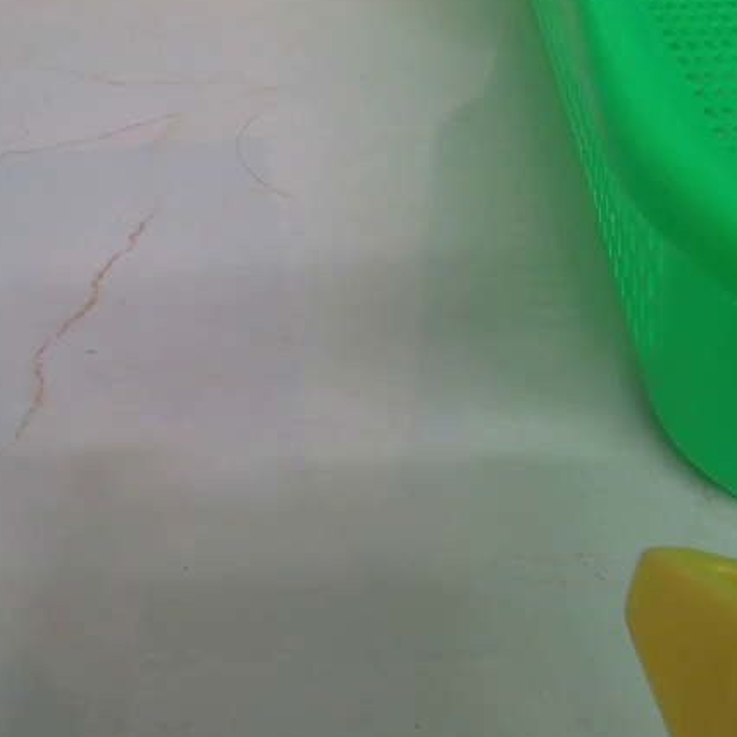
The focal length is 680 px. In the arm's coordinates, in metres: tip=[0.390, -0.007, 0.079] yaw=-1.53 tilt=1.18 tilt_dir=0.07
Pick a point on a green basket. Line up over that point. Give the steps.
Green basket: at (691, 315)
Going straight down, the gripper lands at: (315, 701)
Gap right in the picture ~ 0.076 m
Gap up in the picture ~ 0.049 m
Picture right, in the arm's axes = (cos(yaw), sin(yaw)) = (cos(-1.53), sin(-1.53)) = (0.041, -0.999)
Picture up, in the arm's axes = (-sin(yaw), cos(yaw)) = (0.999, 0.041)
Move = gap right * picture right + gap up * picture up = 0.076 * (0.041, -0.999) + 0.049 * (0.999, 0.041) = (0.052, -0.074) m
New position = tip + move = (0.390, -0.007) + (0.052, -0.074) = (0.442, -0.081) m
Length of the move = sqrt(0.052**2 + (-0.074)**2) = 0.090 m
Lined up before moving (within 0.02 m)? 0.090 >= 0.02, so no
